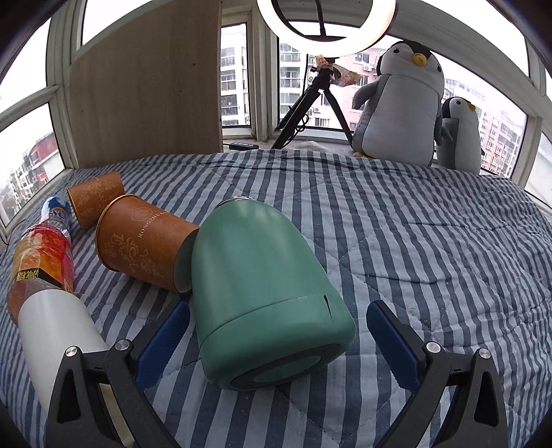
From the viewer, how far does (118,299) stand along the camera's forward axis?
0.14 m

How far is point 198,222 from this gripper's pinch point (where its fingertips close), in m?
0.14

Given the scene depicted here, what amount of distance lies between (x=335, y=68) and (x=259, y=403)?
438mm

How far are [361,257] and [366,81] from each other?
0.37 metres

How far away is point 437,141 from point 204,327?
505mm

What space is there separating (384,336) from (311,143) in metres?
0.42

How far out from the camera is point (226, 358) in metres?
0.06

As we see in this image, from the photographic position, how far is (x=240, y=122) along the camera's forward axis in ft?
1.55

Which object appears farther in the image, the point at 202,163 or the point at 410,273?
the point at 202,163

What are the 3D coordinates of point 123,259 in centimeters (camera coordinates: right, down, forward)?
(-11.5, 1.6, 12.7)

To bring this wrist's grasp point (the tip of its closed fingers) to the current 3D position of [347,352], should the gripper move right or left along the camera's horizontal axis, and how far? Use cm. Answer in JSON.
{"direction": "right", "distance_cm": 4.4}

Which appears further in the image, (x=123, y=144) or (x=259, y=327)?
(x=123, y=144)

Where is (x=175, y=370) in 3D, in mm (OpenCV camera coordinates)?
(-68, 88, 109)

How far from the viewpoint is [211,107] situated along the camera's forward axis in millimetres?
342

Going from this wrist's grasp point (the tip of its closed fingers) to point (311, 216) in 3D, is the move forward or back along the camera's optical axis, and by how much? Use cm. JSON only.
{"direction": "forward", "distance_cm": 9.3}

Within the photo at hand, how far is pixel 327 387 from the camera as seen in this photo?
102mm

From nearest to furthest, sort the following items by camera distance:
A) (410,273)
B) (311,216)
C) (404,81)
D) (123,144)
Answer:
(410,273)
(311,216)
(404,81)
(123,144)

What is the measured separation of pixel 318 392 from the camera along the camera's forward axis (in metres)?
0.10

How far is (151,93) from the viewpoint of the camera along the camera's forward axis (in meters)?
0.32

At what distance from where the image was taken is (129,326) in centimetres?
12.8

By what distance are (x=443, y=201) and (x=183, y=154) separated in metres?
0.47

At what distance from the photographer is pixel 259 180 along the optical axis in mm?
284

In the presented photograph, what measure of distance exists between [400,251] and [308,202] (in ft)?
0.38

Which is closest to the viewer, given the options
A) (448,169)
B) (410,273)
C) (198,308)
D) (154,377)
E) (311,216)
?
(154,377)

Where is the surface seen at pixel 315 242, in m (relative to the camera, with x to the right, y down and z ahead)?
(0.035, 0.004, 0.194)

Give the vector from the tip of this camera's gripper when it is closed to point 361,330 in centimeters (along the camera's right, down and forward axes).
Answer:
(5.7, 2.7, 0.0)
